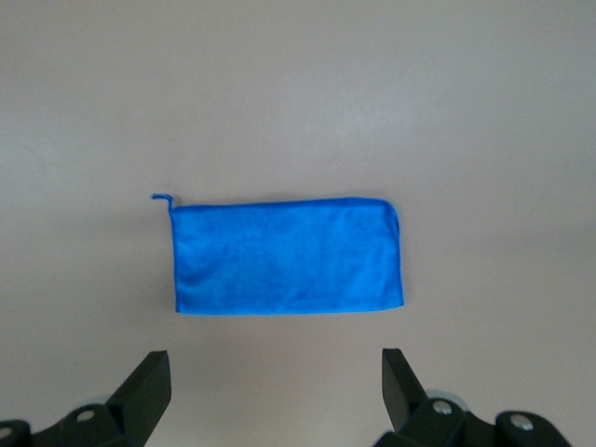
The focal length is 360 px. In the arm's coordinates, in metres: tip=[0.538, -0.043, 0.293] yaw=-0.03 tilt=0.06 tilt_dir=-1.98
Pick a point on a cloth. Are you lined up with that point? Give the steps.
Cloth: at (323, 255)
Spot straight below the gripper: (294, 232)
Offset right in the image ≈ 0.037 m
Offset up in the image ≈ -0.030 m
Image right, in the arm's axes = (cos(yaw), sin(yaw)) = (cos(-0.03), sin(-0.03)) = (1.000, -0.030)
Image up, in the arm's axes = (-sin(yaw), cos(yaw)) = (0.030, 1.000)
Move = offset right × image right + offset up × image up = 0.037 × (1.000, -0.030) + (-0.030) × (0.030, 1.000) = (0.036, -0.031) m
New position = tip + move = (0.538, -0.043) + (0.036, -0.031) = (0.574, -0.074) m
Distance to move = √(0.036² + (-0.031)²) = 0.048 m
Lined up (within 0.02 m)? 0.048 ≥ 0.02, so no
